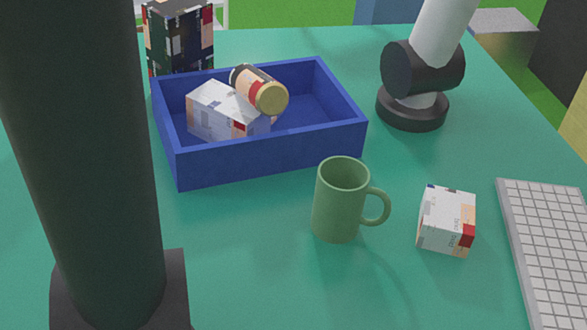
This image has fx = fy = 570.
The box at (222,114) is at a depth of 862 mm.
Between the surface at (572,38) and the can at (259,90), the greater distance from the camera belongs to the surface at (572,38).
Seen from the camera, the surface at (174,150) lies at a depth of 790 mm.
Between the surface at (572,319) and the surface at (412,72), the one closer to the camera is the surface at (572,319).
The can at (259,90) lies at a distance from the box at (222,114) of about 77 mm.
The distance between the lens and the surface at (163,52) is 924 mm.
From where the picture was taken, the surface at (363,125) is about 881 mm away.
From the viewpoint of this photo, the surface at (466,90) is 1106 mm away.
